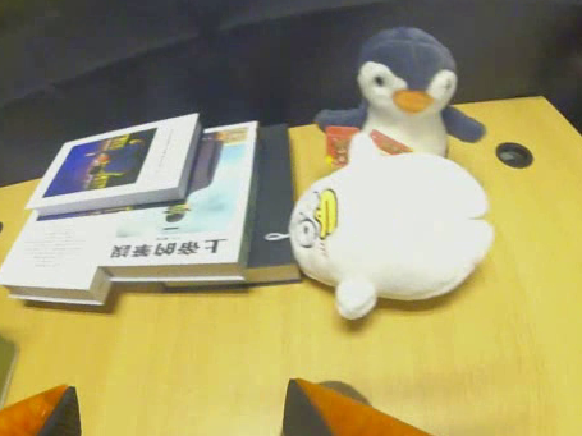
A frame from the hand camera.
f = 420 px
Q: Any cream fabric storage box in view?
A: no
Q: Checking: how far is pixel (179, 411) from my camera right now (inches)?
A: 14.4 inches
Q: Give the pixel coordinates of a white plush. Not visible? Then just say "skip".
A: (395, 226)
Q: Where in the image can you see the penguin toy? Not visible? Then just say "skip".
A: (406, 86)
Q: Estimate how far from the lens pixel (458, 354) is. In inches, please.
A: 14.5 inches
